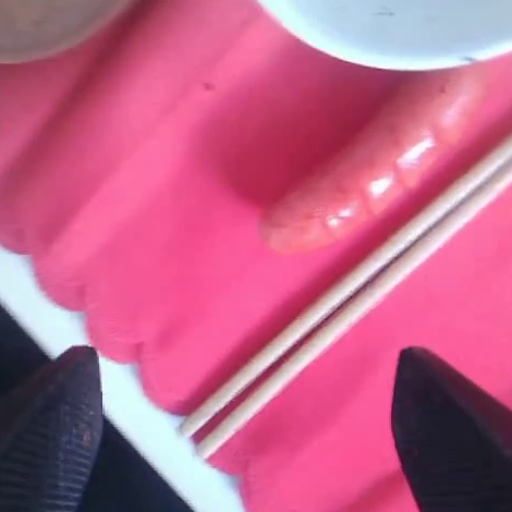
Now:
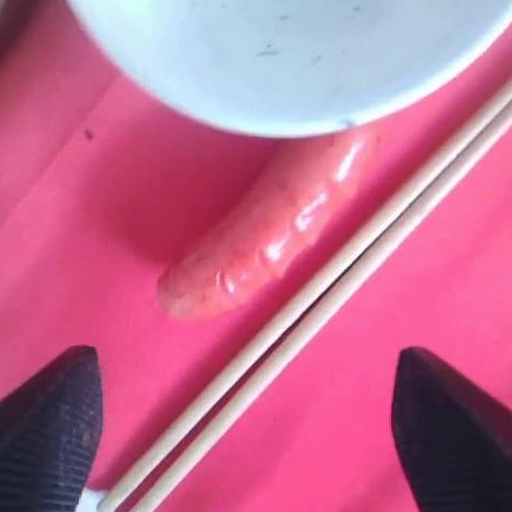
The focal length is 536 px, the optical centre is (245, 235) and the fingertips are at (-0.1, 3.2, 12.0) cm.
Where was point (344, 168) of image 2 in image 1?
[451, 116]
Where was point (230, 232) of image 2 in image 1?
[334, 170]
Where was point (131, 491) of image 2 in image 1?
[207, 419]
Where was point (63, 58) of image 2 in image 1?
[201, 11]
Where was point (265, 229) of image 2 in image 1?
[369, 168]
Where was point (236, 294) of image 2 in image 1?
[336, 229]
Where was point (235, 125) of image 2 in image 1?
[356, 60]
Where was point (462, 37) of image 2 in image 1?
out of view
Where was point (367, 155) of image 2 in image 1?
[474, 105]
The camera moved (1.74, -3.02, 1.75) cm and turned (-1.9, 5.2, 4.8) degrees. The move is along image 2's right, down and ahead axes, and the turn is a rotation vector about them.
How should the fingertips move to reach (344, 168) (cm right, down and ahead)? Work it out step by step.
In image 1: (451, 116)
Lens distortion: small
Without the rotation = (451, 116) rotated by (1.9, -5.2, -4.8) degrees = (387, 86)
Parallax in y = 86 - 168 = -82 px
Pixels from centre = 86 - 235 = -149 px
Depth = (focal length × move down - pixels from centre × move ahead) / parallax = (536 × (-3.02) - (-149) × 1.75) / (-82) = (-1618.72 - (-260.75)) / (-82) = -1357.97 / (-82) = 16.6 cm
Right of the camera = (x - centre x) × depth / focal length = (344 - 245) × 16.6 / 536 = 3.1 cm
Down from the camera = (y - centre y) × depth / focal length = (168 - 235) × 16.6 / 536 = -2.1 cm
Offset = (right, down, depth) - fingertips = (3.1, -2.1, 16.6) - (-0.1, 3.2, 12.0) = (3.2, -5.3, 4.6) cm
Is that point where the fingertips would close? no
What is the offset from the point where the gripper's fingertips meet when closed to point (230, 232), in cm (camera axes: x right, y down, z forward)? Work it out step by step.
In image 1: (334, 170)
Lens distortion: small
Without the rotation = (334, 170) rotated by (1.9, -5.2, -4.8) degrees = (279, 147)
Parallax in y = 147 - 232 = -85 px
Pixels from centre = 147 - 235 = -88 px
Depth = (focal length × move down - pixels from centre × move ahead) / parallax = (536 × (-3.02) - (-88) × 1.75) / (-85) = (-1618.72 - (-154)) / (-85) = -1464.72 / (-85) = 17.2 cm
Right of the camera = (x - centre x) × depth / focal length = (230 - 245) × 17.2 / 536 = -0.5 cm
Down from the camera = (y - centre y) × depth / focal length = (232 - 235) × 17.2 / 536 = -0.1 cm
Offset = (right, down, depth) - fingertips = (-0.5, -0.1, 17.2) - (-0.1, 3.2, 12.0) = (-0.4, -3.3, 5.2) cm
Is that point where the fingertips would close? no
